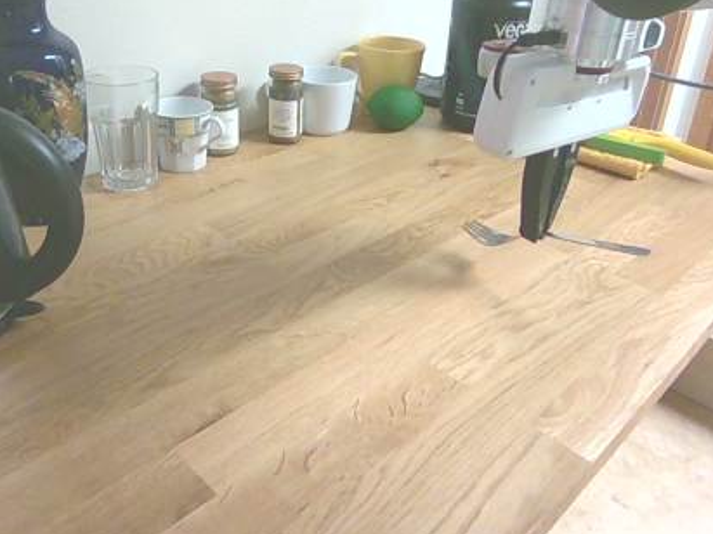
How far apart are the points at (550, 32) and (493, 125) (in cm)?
8.7
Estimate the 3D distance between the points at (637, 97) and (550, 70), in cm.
15.3
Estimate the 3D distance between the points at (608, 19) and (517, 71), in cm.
8.1
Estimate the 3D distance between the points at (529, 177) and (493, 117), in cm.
10.9
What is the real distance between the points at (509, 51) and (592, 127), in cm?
14.1
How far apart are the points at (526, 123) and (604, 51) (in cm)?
8.2
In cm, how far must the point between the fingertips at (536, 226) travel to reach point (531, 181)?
5.2
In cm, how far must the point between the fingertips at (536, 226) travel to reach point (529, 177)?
5.4
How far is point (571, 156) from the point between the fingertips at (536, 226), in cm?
7.4
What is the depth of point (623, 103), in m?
0.614
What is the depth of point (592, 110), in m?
0.585
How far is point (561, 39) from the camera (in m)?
0.531
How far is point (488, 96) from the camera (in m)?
0.529
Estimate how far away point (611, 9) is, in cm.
43.1
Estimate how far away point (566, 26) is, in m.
0.526
